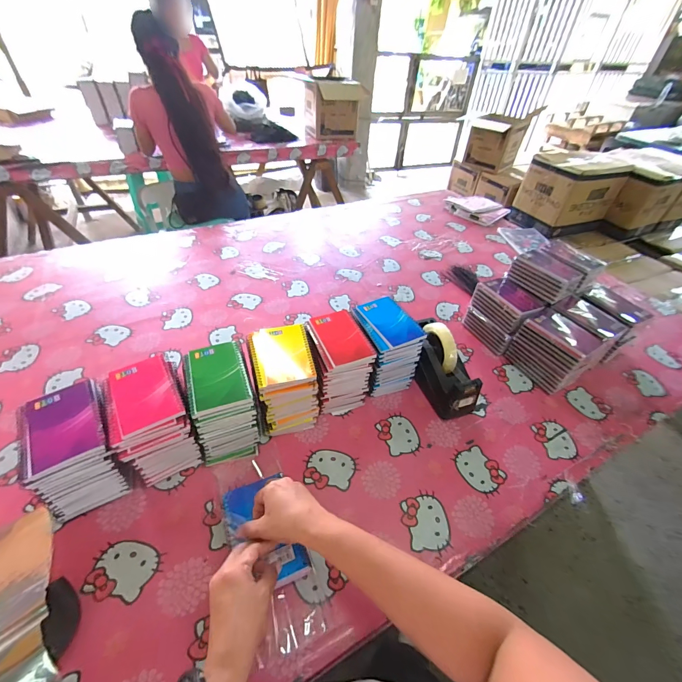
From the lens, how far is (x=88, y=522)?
49.0 centimetres

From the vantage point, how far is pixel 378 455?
595 millimetres

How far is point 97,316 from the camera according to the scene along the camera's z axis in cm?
80.8

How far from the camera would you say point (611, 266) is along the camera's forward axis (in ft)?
6.17

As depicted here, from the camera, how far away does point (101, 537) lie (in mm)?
479

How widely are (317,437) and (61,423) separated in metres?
0.38

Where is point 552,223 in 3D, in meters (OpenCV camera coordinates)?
(1.241, -0.687, 1.932)

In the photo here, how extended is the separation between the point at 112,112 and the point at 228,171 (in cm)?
113.1

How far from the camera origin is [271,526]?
0.39 metres

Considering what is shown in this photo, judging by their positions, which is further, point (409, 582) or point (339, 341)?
point (339, 341)

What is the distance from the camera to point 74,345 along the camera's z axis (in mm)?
741

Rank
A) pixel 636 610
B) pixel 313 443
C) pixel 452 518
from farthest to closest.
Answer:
1. pixel 636 610
2. pixel 313 443
3. pixel 452 518

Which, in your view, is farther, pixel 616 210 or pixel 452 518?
pixel 616 210

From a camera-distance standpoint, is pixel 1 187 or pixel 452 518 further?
pixel 1 187

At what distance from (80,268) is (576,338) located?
1316mm

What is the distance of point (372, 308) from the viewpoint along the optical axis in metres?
0.66

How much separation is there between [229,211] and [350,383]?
147.6 cm

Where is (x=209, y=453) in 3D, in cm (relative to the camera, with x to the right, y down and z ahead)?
(-21.7, 18.7, 54.5)

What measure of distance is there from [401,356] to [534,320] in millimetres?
322

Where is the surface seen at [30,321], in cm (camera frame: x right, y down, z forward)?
(-74.2, -4.7, 78.7)

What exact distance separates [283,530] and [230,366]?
264 mm

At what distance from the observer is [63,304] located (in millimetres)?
831

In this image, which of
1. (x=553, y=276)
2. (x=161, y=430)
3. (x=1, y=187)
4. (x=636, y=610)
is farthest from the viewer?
(x=1, y=187)
